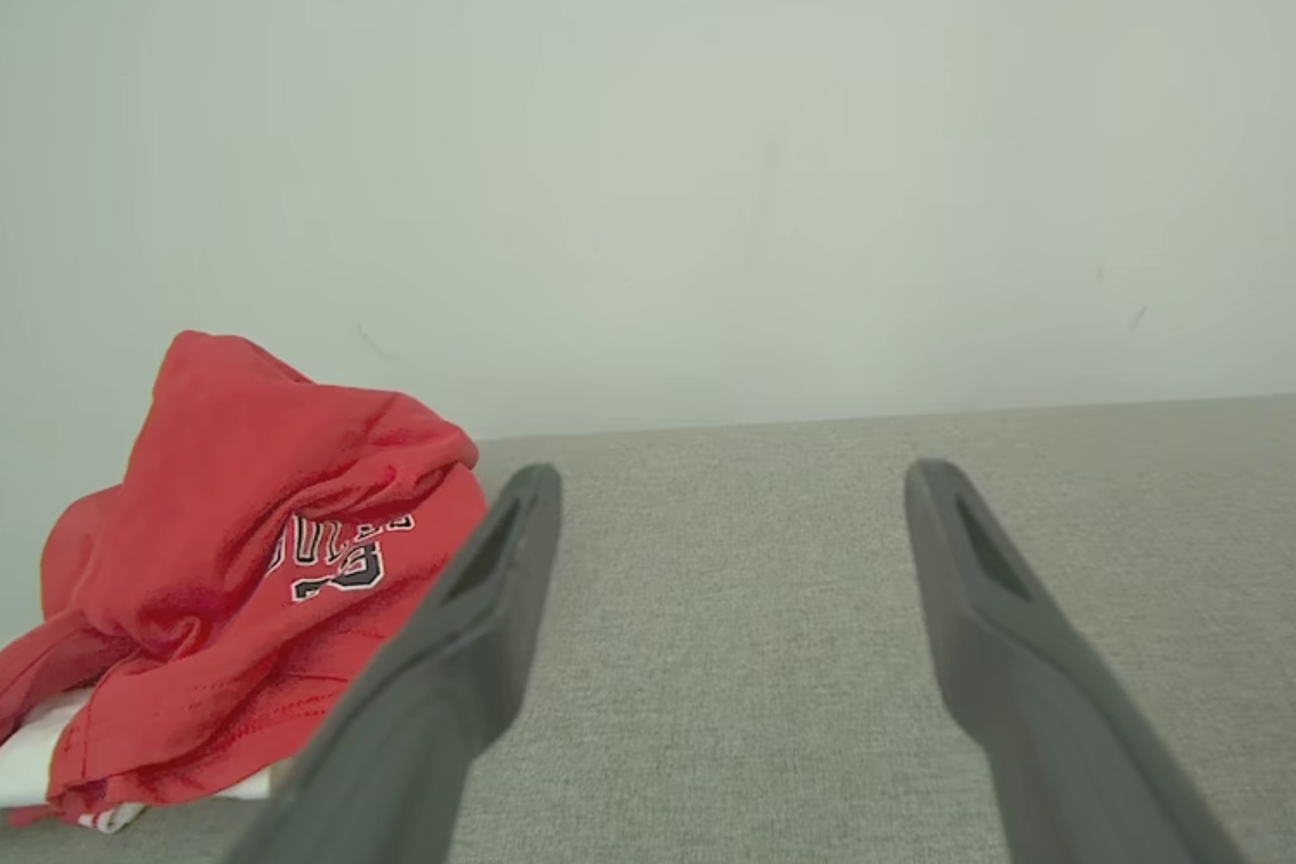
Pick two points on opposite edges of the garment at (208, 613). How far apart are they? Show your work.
Actual span ≈ 17.3 cm
Endpoints: (76, 820), (352, 389)
Span in pixels = √((352 - 76)² + (820 - 389)²) = 512 px
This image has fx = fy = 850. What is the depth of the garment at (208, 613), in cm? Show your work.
Distance from the camera = focal length · actual span / span in pixels = 850 · 17.3 / 512 = 28.7 cm
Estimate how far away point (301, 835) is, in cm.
6.2
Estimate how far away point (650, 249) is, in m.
0.61
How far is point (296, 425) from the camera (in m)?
0.32
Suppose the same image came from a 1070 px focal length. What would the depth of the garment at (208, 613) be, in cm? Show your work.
Distance from the camera = focal length · actual span / span in pixels = 1070 · 17.3 / 512 = 36.2 cm
